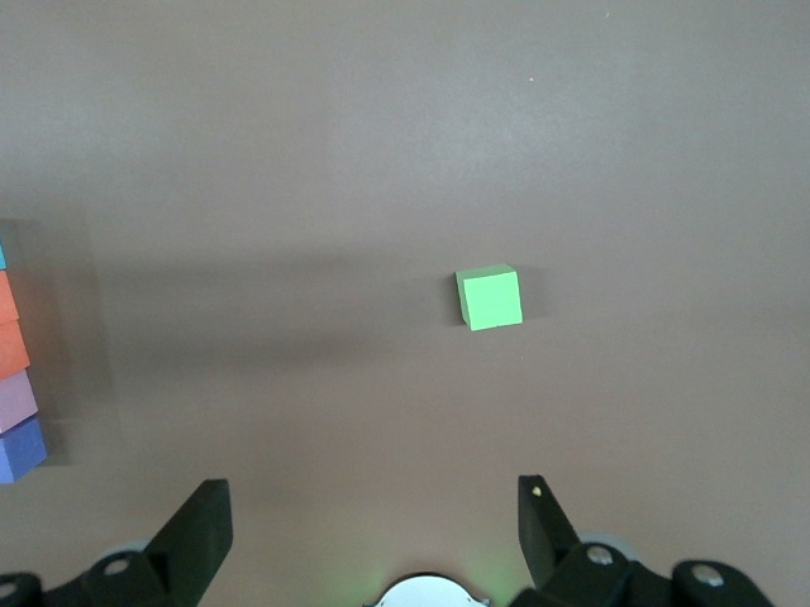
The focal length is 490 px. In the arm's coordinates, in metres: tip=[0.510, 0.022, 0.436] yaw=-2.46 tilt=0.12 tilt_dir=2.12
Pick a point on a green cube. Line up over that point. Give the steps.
Green cube: pixel (487, 290)
Where the gripper would land: (401, 269)
Offset right in the image ≈ 0.096 m
Offset up in the image ≈ -0.015 m
Image right, in the arm's axes = (cos(yaw), sin(yaw)) = (cos(-2.46), sin(-2.46)) = (-0.777, -0.630)
Image up, in the arm's axes = (-sin(yaw), cos(yaw)) = (0.630, -0.777)
Move = offset right · image right + offset up · image up = 0.096 · (-0.777, -0.630) + (-0.015) · (0.630, -0.777) = (-0.084, -0.049) m
Target = tip + move = (0.510, 0.022) + (-0.084, -0.049) = (0.426, -0.027) m
Distance to move = √((-0.084)² + (-0.049)²) = 0.097 m
Lined up to begin with (within 0.02 m)? 0.097 ≥ 0.02, so no
